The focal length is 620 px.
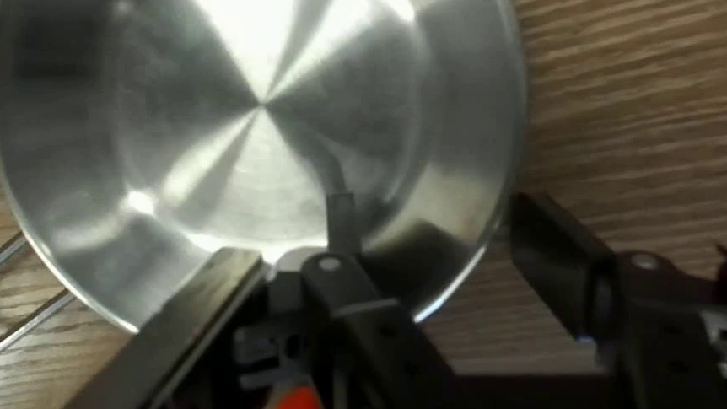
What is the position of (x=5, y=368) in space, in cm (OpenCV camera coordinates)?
(-12.6, 5.8, 21.6)

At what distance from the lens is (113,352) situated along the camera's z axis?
0.21 meters

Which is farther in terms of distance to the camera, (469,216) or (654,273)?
(469,216)

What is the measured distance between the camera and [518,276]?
190 mm

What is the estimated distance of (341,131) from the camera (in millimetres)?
181

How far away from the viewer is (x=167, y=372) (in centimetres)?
9.3

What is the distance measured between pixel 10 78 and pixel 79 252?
0.05 meters

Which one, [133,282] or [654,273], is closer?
[654,273]

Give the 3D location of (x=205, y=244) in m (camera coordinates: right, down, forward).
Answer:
(-0.050, 0.013, 0.194)

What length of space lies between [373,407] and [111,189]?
128mm

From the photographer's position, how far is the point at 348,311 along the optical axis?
107 mm

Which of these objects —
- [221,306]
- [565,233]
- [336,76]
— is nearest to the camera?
[221,306]

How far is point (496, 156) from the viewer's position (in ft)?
0.55

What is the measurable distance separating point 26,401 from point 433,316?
14.7 cm

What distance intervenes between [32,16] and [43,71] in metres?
0.02

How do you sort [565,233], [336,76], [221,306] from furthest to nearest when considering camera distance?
1. [336,76]
2. [565,233]
3. [221,306]

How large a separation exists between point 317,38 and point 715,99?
0.11 metres

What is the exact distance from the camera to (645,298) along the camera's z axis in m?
0.11

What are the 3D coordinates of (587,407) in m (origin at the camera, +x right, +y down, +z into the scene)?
(0.032, 0.029, 0.094)

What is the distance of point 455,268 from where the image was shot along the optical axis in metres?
0.17

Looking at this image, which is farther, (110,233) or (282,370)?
(110,233)

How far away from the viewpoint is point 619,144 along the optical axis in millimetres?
177

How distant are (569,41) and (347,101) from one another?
6.4cm
